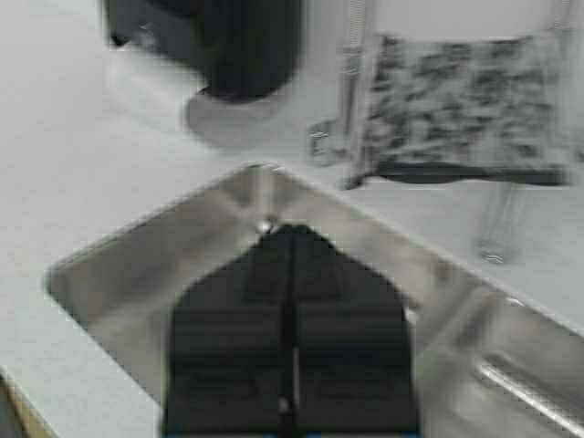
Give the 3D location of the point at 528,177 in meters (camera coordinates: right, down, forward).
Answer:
(0.216, -0.027, 0.588)

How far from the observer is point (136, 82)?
83.1 centimetres

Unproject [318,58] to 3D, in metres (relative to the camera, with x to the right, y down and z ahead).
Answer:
(0.007, -0.207, 0.830)

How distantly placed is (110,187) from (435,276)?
43.6 cm

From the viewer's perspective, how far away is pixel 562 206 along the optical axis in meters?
0.732

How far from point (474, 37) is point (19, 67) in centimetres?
79.2

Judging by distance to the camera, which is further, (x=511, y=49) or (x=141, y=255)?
(x=141, y=255)

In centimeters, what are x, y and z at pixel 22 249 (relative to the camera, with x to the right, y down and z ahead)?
(-33.8, 5.2, 67.8)

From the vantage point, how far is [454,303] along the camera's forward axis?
26.39 inches

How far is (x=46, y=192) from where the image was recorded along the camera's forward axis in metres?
0.761

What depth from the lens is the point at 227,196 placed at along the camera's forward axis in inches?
32.92

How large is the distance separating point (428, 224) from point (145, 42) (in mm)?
453

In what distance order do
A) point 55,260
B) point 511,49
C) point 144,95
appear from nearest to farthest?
point 511,49
point 55,260
point 144,95

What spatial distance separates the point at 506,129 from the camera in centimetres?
57.3

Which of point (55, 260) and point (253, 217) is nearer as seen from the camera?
point (55, 260)

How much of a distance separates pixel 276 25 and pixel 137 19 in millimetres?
190

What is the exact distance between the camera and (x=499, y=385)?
26.72 inches

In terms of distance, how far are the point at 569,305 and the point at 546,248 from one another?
0.251 feet

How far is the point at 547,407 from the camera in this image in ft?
2.114

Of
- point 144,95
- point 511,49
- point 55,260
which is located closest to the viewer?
point 511,49

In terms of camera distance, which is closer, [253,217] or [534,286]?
[534,286]

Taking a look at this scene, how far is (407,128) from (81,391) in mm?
395

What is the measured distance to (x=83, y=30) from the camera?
116.3 centimetres
